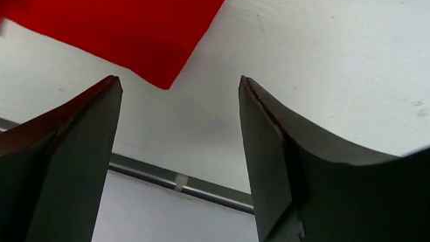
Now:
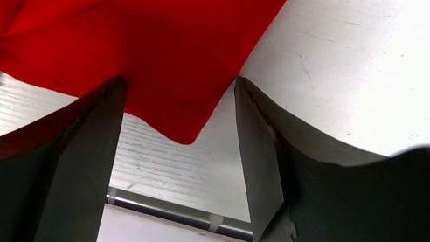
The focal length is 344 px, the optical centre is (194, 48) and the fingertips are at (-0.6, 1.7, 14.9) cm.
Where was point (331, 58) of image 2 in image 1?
[282, 18]
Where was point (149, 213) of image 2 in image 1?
[119, 171]
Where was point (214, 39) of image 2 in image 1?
out of view
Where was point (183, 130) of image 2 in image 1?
[161, 75]
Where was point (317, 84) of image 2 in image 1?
[271, 41]
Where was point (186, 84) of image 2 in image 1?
[167, 34]
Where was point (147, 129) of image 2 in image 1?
[127, 76]
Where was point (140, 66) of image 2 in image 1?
[131, 16]
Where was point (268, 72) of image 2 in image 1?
[233, 29]
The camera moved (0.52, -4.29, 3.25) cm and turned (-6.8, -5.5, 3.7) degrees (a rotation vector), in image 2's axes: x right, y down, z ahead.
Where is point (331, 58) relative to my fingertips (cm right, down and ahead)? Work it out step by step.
In image 1: (282, 18)
Lens distortion: small
With the camera's turn undone = (282, 18) rotated by (6.8, 5.5, -3.7) degrees = (317, -32)
Parallax in y = -32 − 58 = -90 px
Pixels from centre = -32 − 48 = -80 px
Depth = (focal length × move down − pixels from centre × move ahead) / parallax = (344 × (-4.29) − (-80) × 3.25) / (-90) = (-1475.76 − (-260)) / (-90) = -1215.76 / (-90) = 13.5 cm
Right of the camera = (x − centre x) × depth / focal length = (331 − 194) × 13.5 / 344 = 5.4 cm
Down from the camera = (y − centre y) × depth / focal length = (58 − 48) × 13.5 / 344 = 0.4 cm
From the fingertips = (right, down, depth) − fingertips = (5.4, 0.4, 13.5) − (-0.6, 1.7, 14.9) = (6.0, -1.3, -1.4) cm
Would the fingertips close on that exact spot? no
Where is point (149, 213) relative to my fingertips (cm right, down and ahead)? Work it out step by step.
In image 1: (119, 171)
Lens distortion: small
With the camera's turn undone = (119, 171) rotated by (6.8, 5.5, -3.7) degrees = (161, 128)
Parallax in y = 128 − 213 = -85 px
Pixels from centre = 128 − 48 = 80 px
Depth = (focal length × move down − pixels from centre × move ahead) / parallax = (344 × (-4.29) − 80 × 3.25) / (-85) = (-1475.76 − 260) / (-85) = -1735.76 / (-85) = 20.4 cm
Right of the camera ≈ -2.7 cm
Down from the camera ≈ 10.0 cm
From the fingertips = (right, down, depth) − fingertips = (-2.7, 10.0, 20.4) − (-0.6, 1.7, 14.9) = (-2.1, 8.3, 5.5) cm
Would the fingertips close on that exact spot? no
